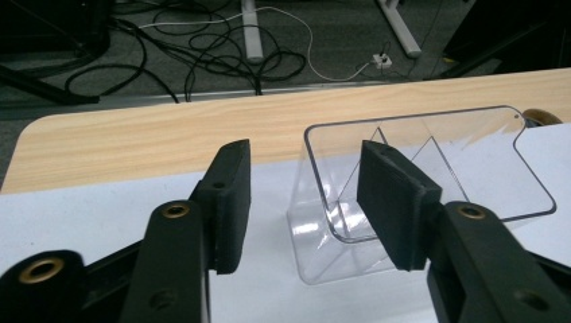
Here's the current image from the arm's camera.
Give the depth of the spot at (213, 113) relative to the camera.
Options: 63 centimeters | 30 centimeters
30 centimeters
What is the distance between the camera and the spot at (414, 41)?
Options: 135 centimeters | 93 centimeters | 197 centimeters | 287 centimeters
135 centimeters
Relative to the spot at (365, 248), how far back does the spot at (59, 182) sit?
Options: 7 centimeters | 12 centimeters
12 centimeters
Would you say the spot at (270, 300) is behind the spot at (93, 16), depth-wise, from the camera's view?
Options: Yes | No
No
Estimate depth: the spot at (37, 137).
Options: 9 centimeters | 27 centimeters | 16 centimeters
27 centimeters
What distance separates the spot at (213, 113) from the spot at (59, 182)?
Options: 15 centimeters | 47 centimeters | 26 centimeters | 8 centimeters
15 centimeters
